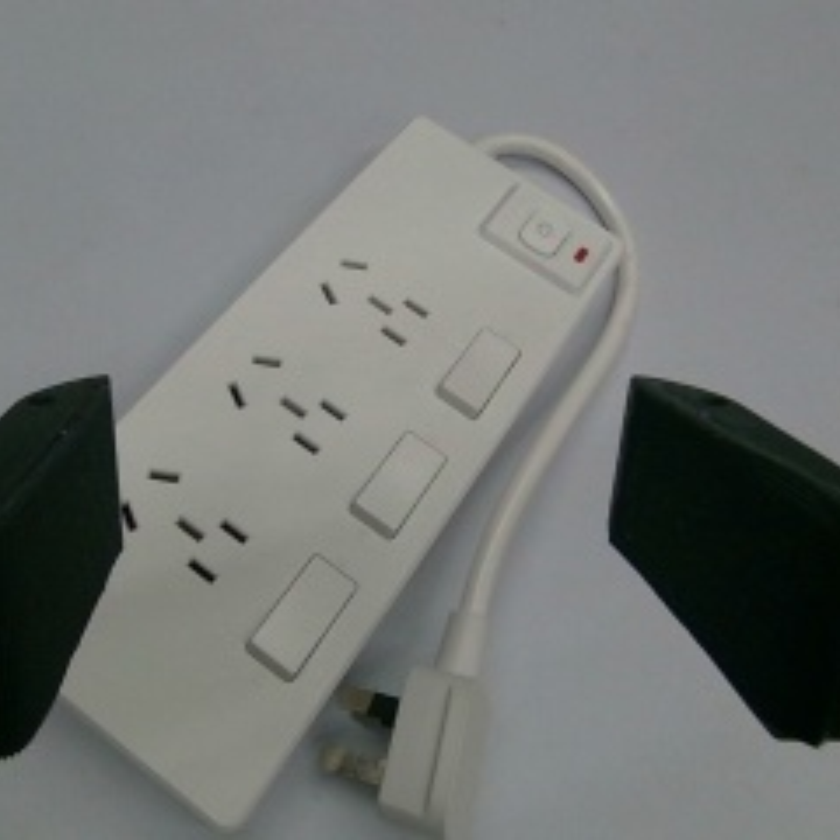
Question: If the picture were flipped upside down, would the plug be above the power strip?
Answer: yes

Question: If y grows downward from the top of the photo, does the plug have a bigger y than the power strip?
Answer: yes

